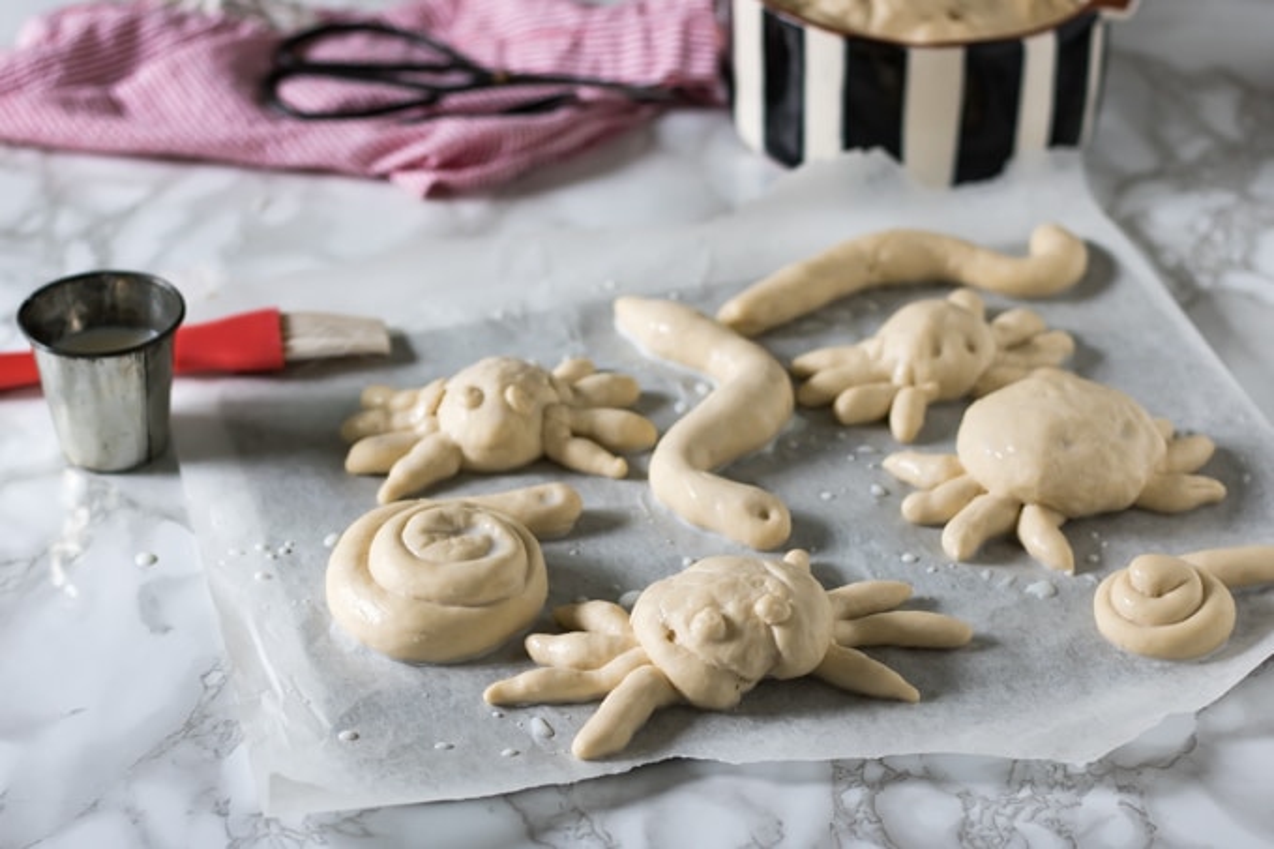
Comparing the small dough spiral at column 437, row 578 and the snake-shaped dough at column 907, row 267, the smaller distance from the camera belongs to the small dough spiral.
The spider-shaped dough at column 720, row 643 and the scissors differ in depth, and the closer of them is the spider-shaped dough.
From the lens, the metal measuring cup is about 35.3 in away.
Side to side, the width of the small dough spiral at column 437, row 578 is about 2.7 in.
